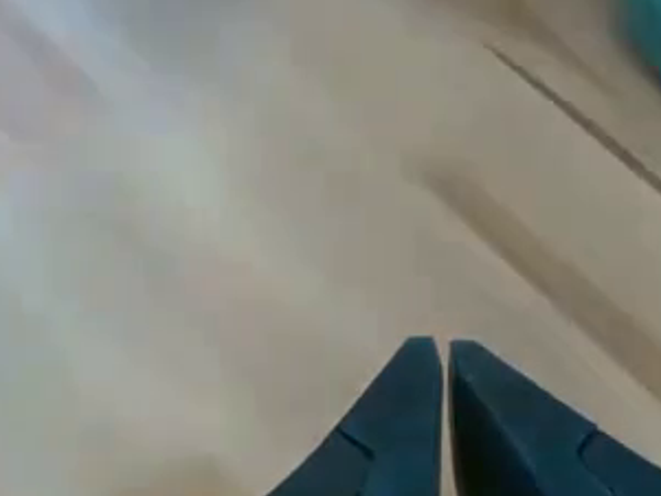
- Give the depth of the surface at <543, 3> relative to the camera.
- 7.9 inches
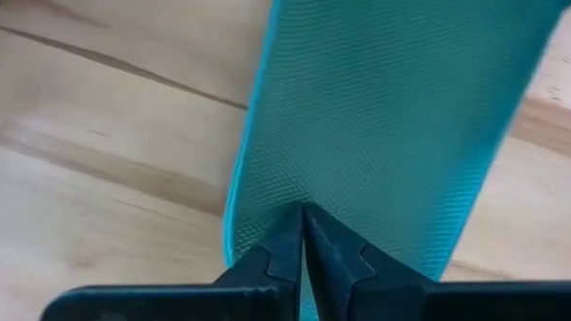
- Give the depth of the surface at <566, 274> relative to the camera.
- 4.8 inches
